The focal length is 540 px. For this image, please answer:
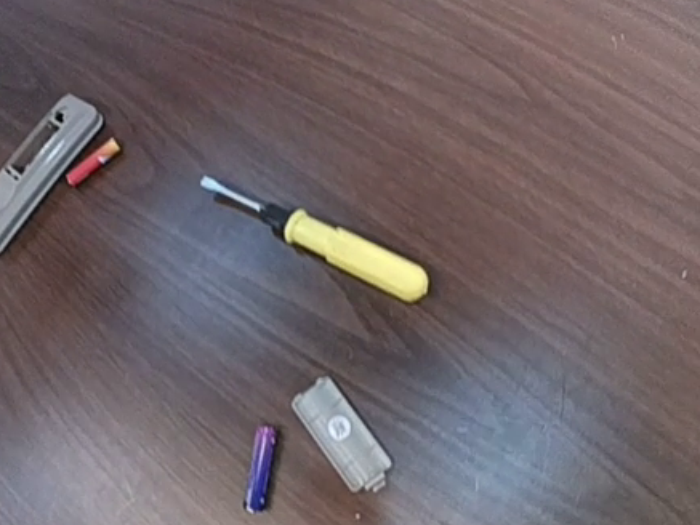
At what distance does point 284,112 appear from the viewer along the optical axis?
0.348 metres

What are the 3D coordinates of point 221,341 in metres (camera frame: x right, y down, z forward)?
(-0.070, 0.043, 0.289)

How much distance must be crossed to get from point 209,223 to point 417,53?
182 mm

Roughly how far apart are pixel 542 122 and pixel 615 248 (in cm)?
9.3

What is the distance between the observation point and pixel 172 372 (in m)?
0.285

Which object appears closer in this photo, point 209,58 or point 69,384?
point 69,384

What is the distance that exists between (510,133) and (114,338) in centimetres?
26.9

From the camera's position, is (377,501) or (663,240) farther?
(663,240)

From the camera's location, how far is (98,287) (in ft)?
1.029

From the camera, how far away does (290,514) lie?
0.247m

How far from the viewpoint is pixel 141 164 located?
34.8 centimetres

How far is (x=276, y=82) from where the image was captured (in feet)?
1.185

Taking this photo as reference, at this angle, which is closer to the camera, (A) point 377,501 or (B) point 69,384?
(A) point 377,501

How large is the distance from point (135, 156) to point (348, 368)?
210mm

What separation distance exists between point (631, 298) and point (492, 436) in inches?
4.26

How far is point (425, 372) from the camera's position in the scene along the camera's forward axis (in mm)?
269

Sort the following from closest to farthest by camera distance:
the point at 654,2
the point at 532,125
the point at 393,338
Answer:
the point at 393,338 < the point at 532,125 < the point at 654,2

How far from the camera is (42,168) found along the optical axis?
338mm

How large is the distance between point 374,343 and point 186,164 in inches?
6.77

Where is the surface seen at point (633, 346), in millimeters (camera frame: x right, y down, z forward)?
(150, 42, 259)

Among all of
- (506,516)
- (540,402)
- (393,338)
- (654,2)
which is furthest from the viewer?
(654,2)

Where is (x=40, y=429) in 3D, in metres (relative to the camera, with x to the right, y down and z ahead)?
(-0.186, 0.099, 0.280)

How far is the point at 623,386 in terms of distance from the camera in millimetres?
251
